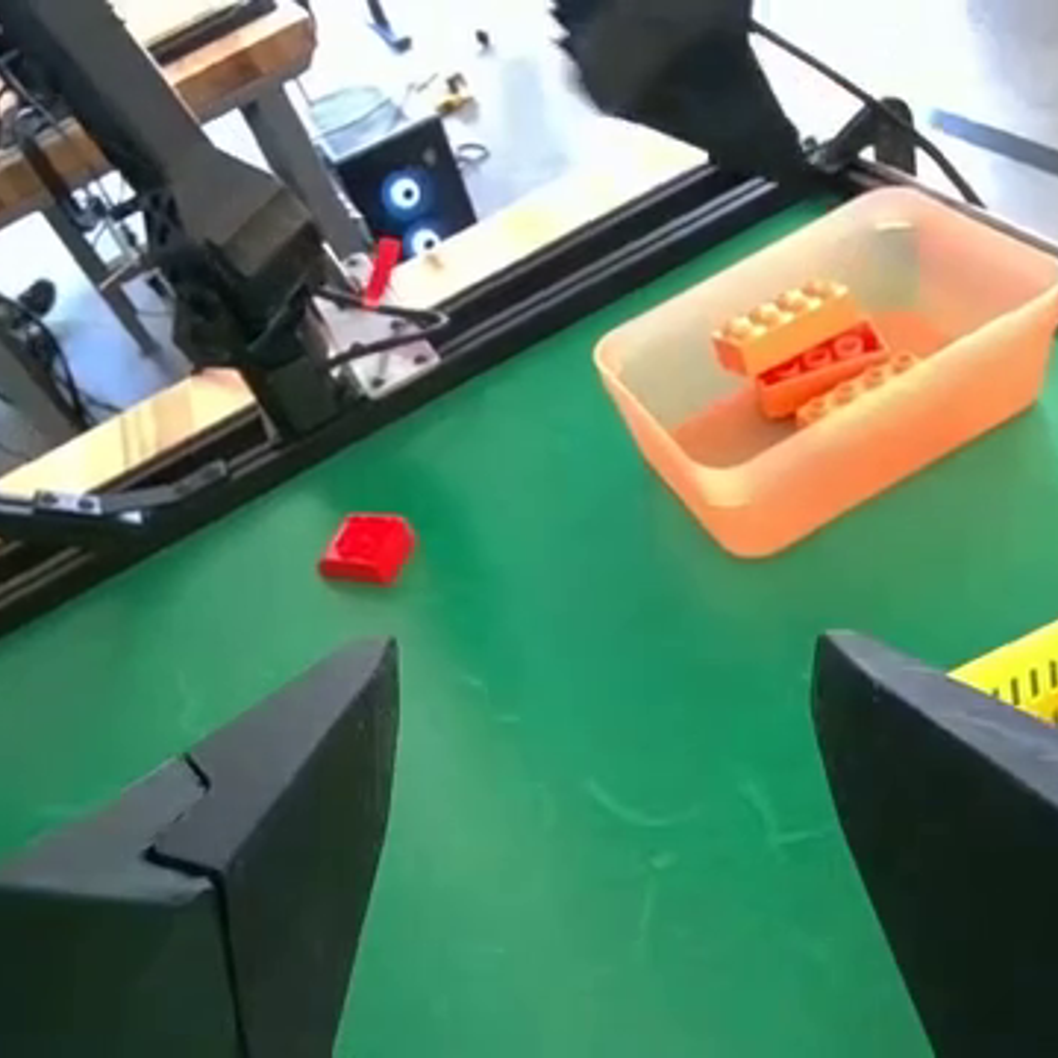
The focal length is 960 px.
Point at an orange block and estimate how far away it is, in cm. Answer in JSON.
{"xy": [768, 336], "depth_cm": 47.9}
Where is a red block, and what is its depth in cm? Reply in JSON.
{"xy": [371, 548], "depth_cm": 50.8}
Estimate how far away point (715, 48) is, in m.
0.308
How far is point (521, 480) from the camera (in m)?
0.532
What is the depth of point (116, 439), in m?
0.710
